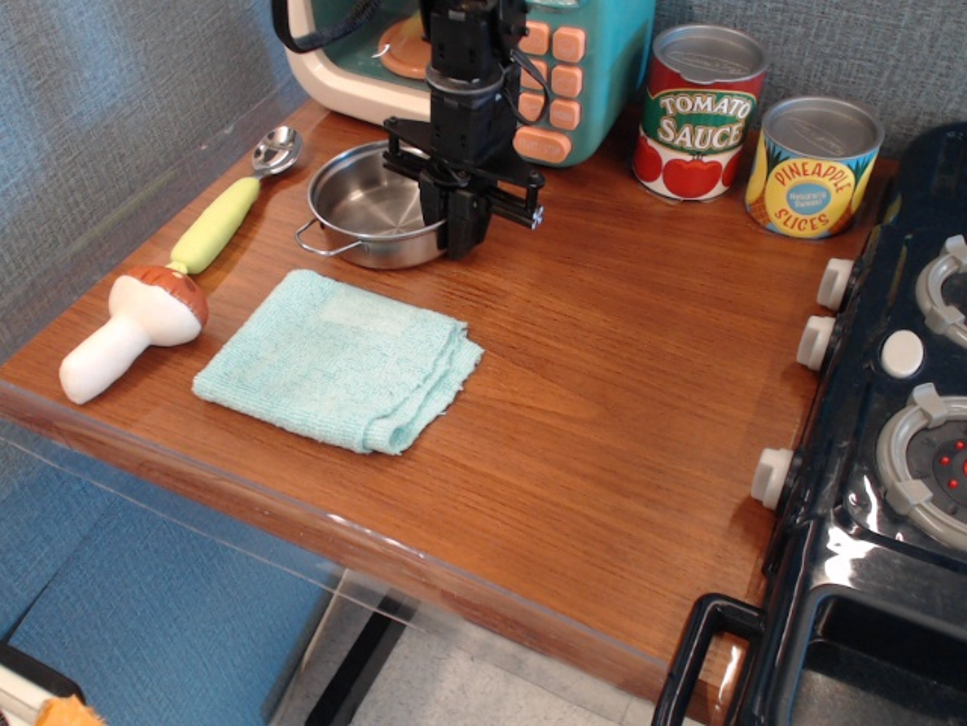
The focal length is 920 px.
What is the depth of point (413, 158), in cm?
52.2
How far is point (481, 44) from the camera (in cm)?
44.1
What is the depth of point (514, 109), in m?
0.501
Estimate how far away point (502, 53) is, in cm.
45.2
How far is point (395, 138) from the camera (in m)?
0.518
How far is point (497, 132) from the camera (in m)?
0.495
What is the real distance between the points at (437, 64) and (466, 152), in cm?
4.8
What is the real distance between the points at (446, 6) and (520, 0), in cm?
3.8
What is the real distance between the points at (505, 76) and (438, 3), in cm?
5.3
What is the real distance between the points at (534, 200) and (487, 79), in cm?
6.7
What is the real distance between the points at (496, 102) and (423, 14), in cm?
5.9
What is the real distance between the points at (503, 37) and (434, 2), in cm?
4.3
